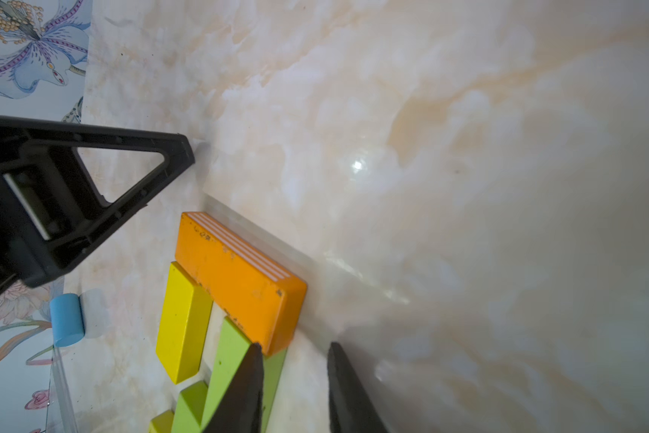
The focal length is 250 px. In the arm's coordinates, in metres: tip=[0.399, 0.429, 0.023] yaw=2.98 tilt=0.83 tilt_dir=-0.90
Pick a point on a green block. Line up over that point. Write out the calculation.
Green block: at (230, 361)
Where the gripper would land: (314, 356)
Offset right in the image ≈ -0.033 m
Offset up in the image ≈ -0.006 m
Image right, in the arm's axes = (cos(yaw), sin(yaw)) = (cos(2.98), sin(2.98)) = (-0.987, 0.161)
Image up, in the arm's axes = (-sin(yaw), cos(yaw)) = (-0.161, -0.987)
Move = offset right · image right + offset up · image up = -0.033 · (-0.987, 0.161) + (-0.006) · (-0.161, -0.987) = (0.034, 0.001) m
New position = tip + move = (0.399, 0.429) + (0.034, 0.001) = (0.433, 0.430) m
Length of the move = √(0.034² + 0.001²) = 0.034 m
Lined up before the move (within 0.02 m)? 0.034 ≥ 0.02, so no
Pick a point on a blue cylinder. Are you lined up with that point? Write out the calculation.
Blue cylinder: at (67, 320)
Where the gripper would land: (314, 356)
Offset right in the image ≈ -0.380 m
Offset up in the image ≈ -0.061 m (measured parallel to the ground, though from here the point appears above the landing spot)
Image right, in the arm's axes = (cos(yaw), sin(yaw)) = (cos(2.98), sin(2.98)) = (-0.987, 0.161)
Image up, in the arm's axes = (-sin(yaw), cos(yaw)) = (-0.161, -0.987)
Move = offset right · image right + offset up · image up = -0.380 · (-0.987, 0.161) + (-0.061) · (-0.161, -0.987) = (0.385, -0.001) m
New position = tip + move = (0.399, 0.429) + (0.385, -0.001) = (0.784, 0.428) m
Length of the move = √(0.385² + (-0.001)²) = 0.385 m
Lined up (within 0.02 m)? 0.385 ≥ 0.02, so no
